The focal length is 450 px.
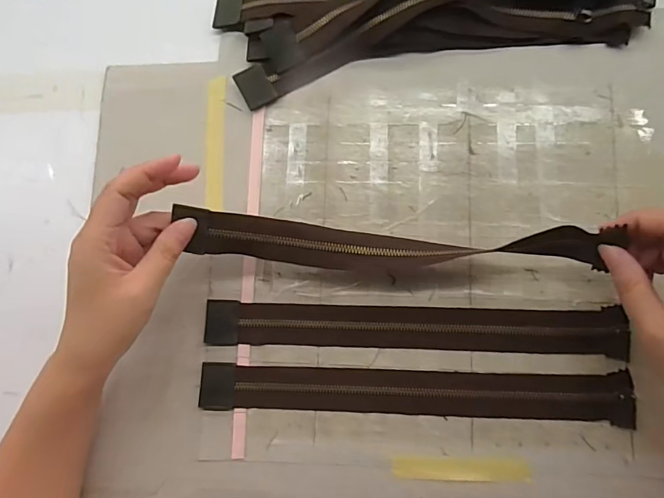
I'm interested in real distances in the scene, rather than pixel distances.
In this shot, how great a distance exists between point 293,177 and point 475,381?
0.714 feet

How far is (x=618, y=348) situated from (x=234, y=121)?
0.35m

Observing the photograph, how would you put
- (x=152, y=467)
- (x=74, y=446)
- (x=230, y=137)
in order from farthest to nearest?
(x=230, y=137) → (x=152, y=467) → (x=74, y=446)

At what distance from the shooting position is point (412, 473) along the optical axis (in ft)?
1.09

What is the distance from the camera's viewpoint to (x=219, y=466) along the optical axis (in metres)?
0.34

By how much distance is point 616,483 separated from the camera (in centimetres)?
32.4

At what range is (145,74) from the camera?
0.41 metres

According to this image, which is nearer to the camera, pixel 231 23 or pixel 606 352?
pixel 606 352

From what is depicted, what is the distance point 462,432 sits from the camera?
336 mm

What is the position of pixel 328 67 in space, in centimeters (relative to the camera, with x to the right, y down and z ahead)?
(-0.3, -15.6, 38.6)

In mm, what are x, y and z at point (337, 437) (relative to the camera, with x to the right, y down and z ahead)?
(4, 144, 344)

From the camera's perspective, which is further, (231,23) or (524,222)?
(231,23)

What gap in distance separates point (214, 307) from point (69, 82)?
9.72 inches

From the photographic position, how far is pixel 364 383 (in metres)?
0.35

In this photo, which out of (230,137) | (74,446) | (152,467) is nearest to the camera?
(74,446)

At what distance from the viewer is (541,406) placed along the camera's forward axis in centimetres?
33.5

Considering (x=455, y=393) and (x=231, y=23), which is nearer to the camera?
(x=455, y=393)

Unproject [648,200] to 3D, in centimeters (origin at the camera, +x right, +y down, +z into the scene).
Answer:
(24.5, -3.8, 34.8)

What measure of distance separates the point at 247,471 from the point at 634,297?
295mm

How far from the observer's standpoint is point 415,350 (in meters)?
0.35

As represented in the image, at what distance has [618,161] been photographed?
0.36 meters

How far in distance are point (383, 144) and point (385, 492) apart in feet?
0.89

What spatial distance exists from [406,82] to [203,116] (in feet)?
0.58
